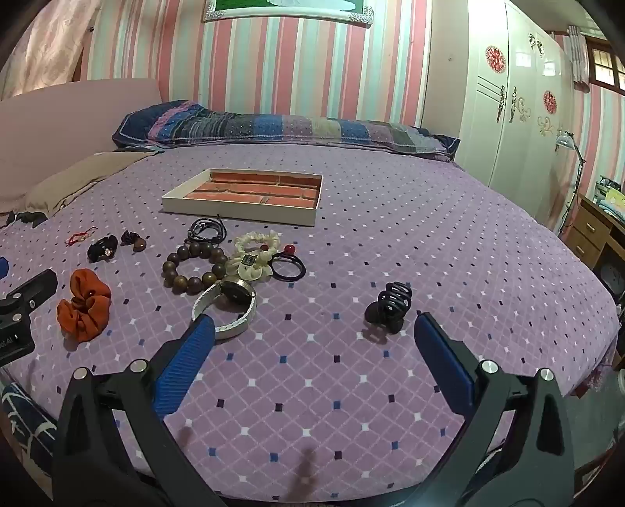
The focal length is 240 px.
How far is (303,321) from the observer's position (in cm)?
25.8

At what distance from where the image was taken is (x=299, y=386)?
0.20 metres

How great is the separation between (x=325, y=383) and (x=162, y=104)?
6.596ft

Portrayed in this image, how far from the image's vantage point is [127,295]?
0.815 ft

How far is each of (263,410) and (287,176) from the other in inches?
22.57

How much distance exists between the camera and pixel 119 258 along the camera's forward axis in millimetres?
306

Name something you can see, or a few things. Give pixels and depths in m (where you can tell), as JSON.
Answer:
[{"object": "black hair tie", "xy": [287, 265]}, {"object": "tray", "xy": [242, 213], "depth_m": 0.446}, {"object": "watch", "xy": [226, 307], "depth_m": 0.266}]

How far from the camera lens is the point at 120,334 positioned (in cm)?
20.5

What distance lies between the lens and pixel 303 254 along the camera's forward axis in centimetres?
36.6

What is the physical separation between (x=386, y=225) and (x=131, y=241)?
19.41 inches

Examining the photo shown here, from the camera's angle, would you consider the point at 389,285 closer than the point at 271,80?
Yes

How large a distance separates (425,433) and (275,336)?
0.19 meters

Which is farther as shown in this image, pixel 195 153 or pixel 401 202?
pixel 195 153

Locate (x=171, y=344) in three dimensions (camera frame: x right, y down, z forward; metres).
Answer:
(-0.055, 0.038, 0.078)

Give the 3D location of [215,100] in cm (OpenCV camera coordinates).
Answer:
(-79.2, -121.7, 159.4)

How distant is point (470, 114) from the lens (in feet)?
3.87

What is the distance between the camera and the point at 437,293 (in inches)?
12.05

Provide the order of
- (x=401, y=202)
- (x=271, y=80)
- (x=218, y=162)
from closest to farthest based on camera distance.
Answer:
(x=401, y=202), (x=218, y=162), (x=271, y=80)
